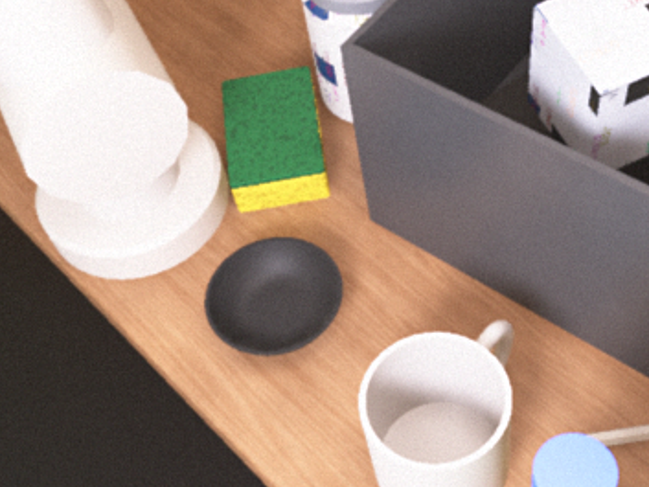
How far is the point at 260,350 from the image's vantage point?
2.137 feet

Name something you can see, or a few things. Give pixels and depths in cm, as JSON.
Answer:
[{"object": "bowl", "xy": [273, 296], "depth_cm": 68.6}, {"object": "pencil", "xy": [646, 432], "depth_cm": 58.3}]

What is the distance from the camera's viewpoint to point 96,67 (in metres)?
0.58

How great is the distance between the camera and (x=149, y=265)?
70.4 centimetres

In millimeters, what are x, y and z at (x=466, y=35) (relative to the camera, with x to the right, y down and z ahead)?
(99, -144, 689)

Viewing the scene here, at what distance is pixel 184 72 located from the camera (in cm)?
83.4

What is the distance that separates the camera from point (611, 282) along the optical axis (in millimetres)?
565

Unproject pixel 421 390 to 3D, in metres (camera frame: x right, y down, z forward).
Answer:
(0.060, 0.091, 0.605)

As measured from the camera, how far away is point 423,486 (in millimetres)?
529

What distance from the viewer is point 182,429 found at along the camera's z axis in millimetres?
1545

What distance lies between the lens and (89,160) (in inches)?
24.61
